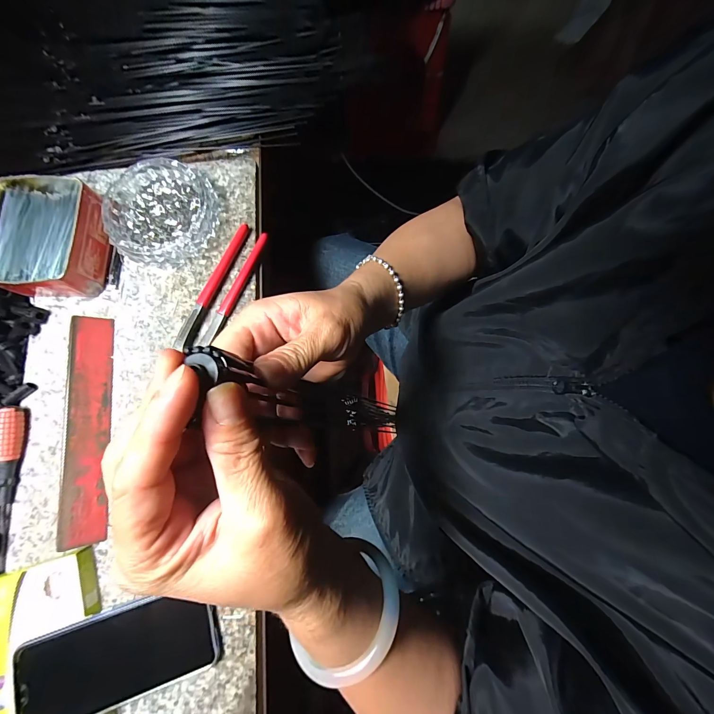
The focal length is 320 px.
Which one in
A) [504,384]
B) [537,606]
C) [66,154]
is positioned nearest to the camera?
[537,606]

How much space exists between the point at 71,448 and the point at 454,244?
16.70 inches

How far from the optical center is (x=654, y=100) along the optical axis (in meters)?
0.172

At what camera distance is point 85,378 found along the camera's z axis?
336 mm

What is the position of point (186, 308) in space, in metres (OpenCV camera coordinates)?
(-0.196, -0.056, 0.366)

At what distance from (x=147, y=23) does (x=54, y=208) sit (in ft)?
0.895

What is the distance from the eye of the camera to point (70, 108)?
40.0 centimetres

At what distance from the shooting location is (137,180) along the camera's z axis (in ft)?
1.254

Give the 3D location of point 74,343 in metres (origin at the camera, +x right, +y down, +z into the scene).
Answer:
(-0.300, -0.014, 0.338)

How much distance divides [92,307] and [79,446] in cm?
15.8

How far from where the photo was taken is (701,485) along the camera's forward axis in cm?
13.9

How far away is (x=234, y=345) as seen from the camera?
17.2 centimetres

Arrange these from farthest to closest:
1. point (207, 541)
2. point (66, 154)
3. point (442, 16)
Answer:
point (442, 16)
point (66, 154)
point (207, 541)

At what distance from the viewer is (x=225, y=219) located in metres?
0.387

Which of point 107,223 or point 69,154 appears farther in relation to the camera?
point 69,154

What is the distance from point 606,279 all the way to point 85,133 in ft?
1.924

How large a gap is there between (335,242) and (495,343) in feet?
1.185

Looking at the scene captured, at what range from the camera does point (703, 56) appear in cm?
16.1

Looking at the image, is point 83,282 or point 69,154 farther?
point 69,154

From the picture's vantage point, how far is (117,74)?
407mm

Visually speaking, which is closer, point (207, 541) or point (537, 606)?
point (207, 541)

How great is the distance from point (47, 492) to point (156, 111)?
1.526ft

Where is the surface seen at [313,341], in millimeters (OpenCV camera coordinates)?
(-24, -9, 172)
